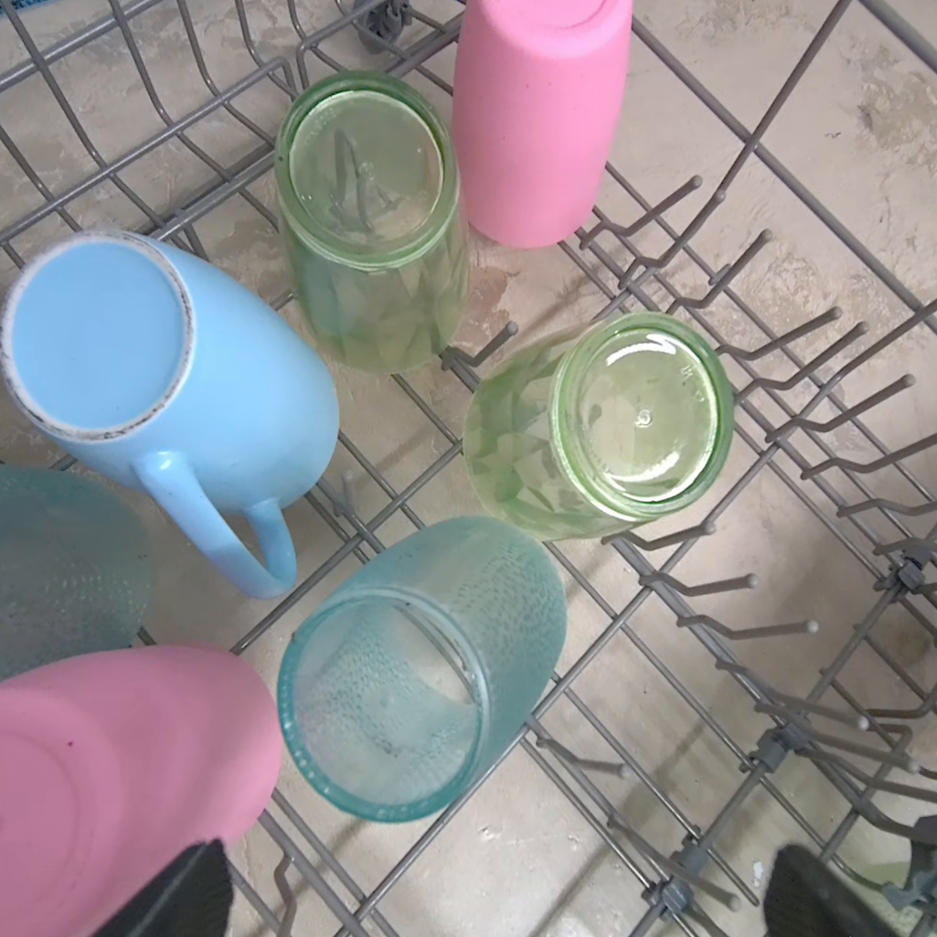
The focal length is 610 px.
Suppose the light-blue handled mug is slid to the left in the camera's view while the gripper stays still. Relative to the gripper, is the light-blue handled mug moving toward it or away from it?
Away from it
From the camera's view, is the claim 'the opaque pink tumbler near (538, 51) is not right of the light-blue handled mug' mistaken?
Yes
If the photo is trimmed a little at a time from the bottom, which of the opaque pink tumbler or the light-blue handled mug gets cut off first?
The light-blue handled mug
If y coordinates were measured upward from the bottom edge of the photo, which of the opaque pink tumbler or the light-blue handled mug would have the larger y?
The opaque pink tumbler
